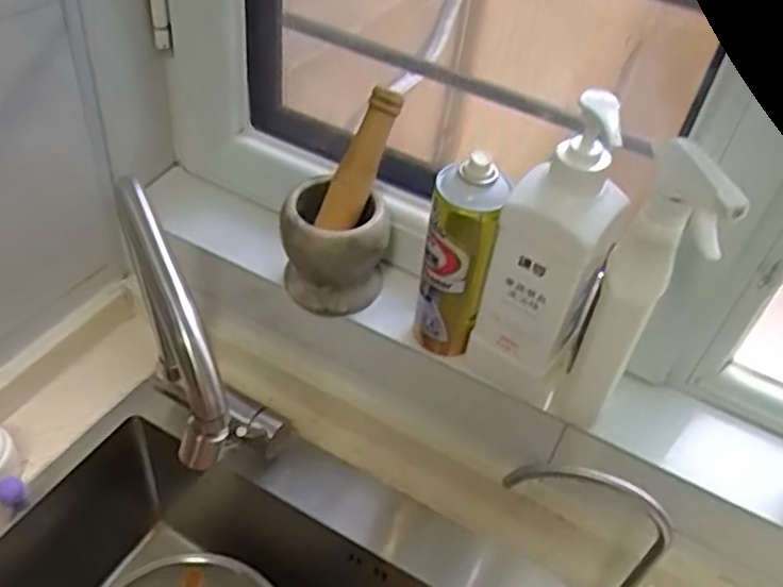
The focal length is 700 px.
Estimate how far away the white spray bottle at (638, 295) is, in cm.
54.9
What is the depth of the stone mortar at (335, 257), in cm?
69.5
